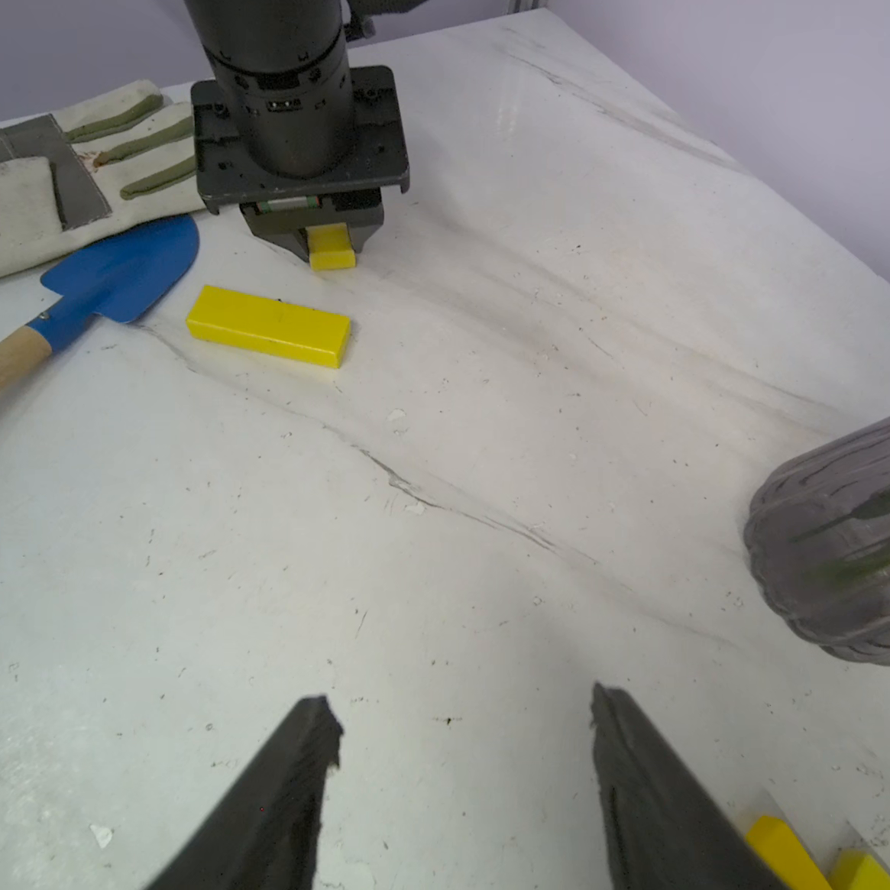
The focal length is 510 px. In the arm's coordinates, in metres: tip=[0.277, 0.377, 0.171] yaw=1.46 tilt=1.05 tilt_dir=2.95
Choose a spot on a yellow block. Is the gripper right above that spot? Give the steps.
Yellow block: at (236, 318)
Going straight down, the gripper lands at: (412, 766)
Gap right in the image: about -0.121 m
Gap up in the image: about 0.214 m
Image right, in the arm's axes = (cos(yaw), sin(yaw)) = (cos(1.46), sin(1.46)) = (0.111, 0.994)
Image up, in the arm's axes = (-sin(yaw), cos(yaw)) = (-0.994, 0.111)
Move = gap right * image right + gap up * image up = -0.121 * (0.111, 0.994) + 0.214 * (-0.994, 0.111) = (-0.226, -0.097) m
Goal = tip + move = (0.277, 0.377) + (-0.226, -0.097) = (0.051, 0.280) m
Distance to move = sqrt((-0.226)^2 + (-0.097)^2) = 0.246 m
Lined up (within 0.02 m)? 0.246 >= 0.02, so no
